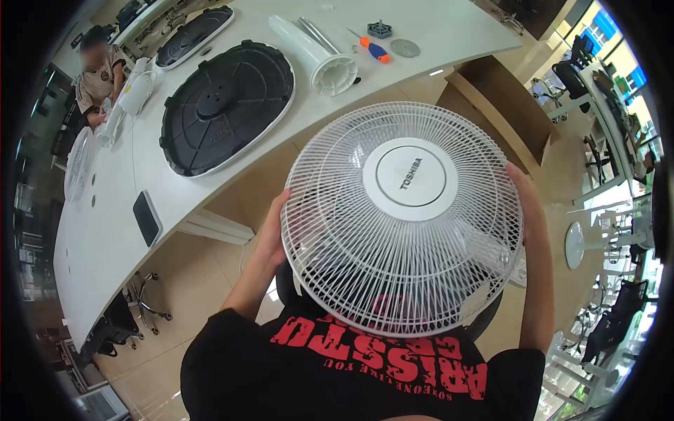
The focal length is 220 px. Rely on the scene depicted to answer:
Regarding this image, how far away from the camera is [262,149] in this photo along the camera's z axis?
41.5 centimetres

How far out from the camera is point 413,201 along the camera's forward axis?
0.267 metres

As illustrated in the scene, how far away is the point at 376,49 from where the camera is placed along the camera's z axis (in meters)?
0.421

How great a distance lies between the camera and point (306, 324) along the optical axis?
25.1 centimetres

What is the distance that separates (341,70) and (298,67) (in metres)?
0.135

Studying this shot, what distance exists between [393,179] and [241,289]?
1.034 ft

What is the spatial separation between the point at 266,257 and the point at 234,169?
20.0cm

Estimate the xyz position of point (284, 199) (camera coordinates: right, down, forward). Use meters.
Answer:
(-0.091, -0.016, 0.341)

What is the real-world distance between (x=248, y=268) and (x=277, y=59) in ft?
1.576

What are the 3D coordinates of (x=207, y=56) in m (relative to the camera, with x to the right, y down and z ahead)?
(-0.432, -0.497, 0.465)

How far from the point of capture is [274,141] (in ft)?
1.372

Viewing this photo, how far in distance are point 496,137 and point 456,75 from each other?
1.088 feet

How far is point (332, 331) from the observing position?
0.236 m

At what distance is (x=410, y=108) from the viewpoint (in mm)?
355

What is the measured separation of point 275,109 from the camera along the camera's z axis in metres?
0.397

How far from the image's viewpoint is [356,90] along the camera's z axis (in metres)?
0.426

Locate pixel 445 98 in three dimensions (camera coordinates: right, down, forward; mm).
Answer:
(536, -566, 893)
